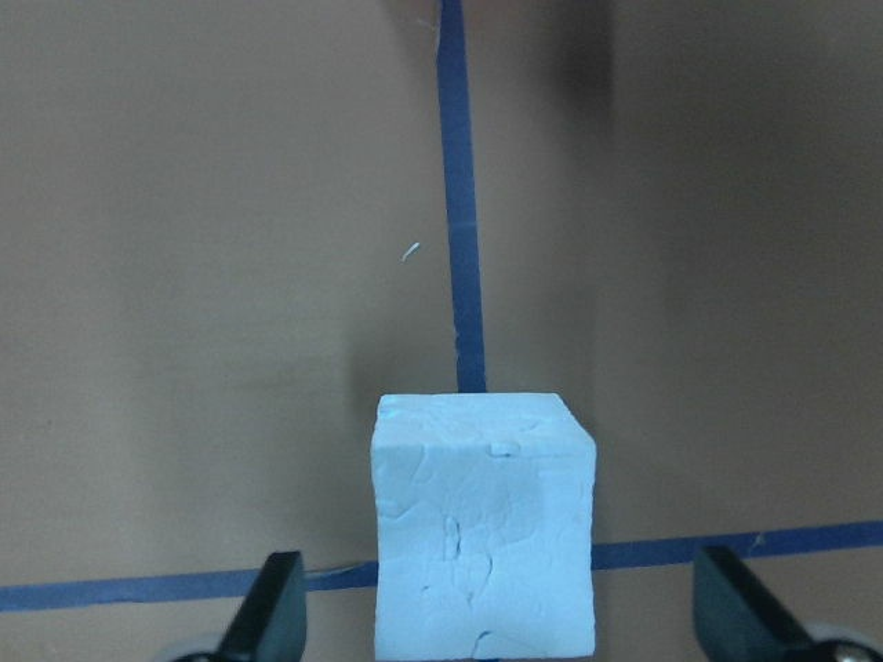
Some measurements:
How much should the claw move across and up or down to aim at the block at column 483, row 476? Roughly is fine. 3 millimetres to the left / 21 millimetres up
